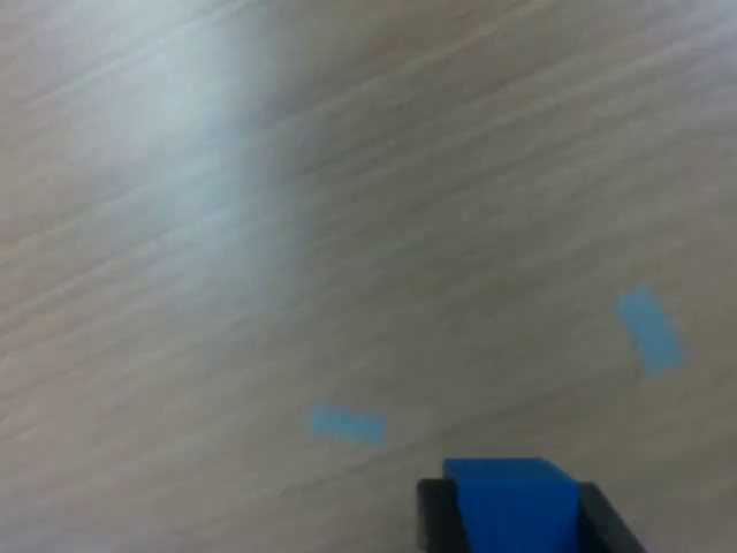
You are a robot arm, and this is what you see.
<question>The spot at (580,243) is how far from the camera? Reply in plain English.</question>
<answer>Its depth is about 20.3 cm.</answer>
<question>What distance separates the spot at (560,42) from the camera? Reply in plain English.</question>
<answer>Approximately 19.9 cm.</answer>
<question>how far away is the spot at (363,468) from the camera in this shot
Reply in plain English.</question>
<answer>Its depth is about 21.6 cm.</answer>
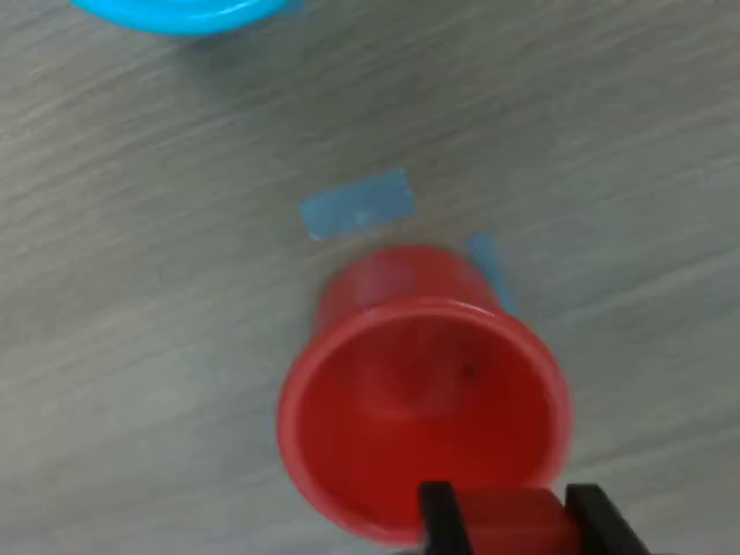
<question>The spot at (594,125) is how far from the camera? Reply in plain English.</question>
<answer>Its depth is about 26.7 cm.</answer>
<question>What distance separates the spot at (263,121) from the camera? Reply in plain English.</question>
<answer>Approximately 26.4 cm.</answer>
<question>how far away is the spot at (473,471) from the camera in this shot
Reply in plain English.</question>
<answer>Its depth is about 26.8 cm.</answer>
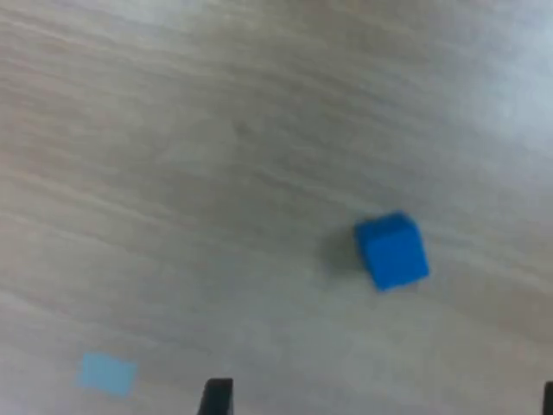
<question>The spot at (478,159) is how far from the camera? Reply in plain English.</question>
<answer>Its depth is about 26.3 cm.</answer>
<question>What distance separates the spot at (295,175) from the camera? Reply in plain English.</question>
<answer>Approximately 26.0 cm.</answer>
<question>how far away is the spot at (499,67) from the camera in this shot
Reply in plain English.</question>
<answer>Its depth is about 25.5 cm.</answer>
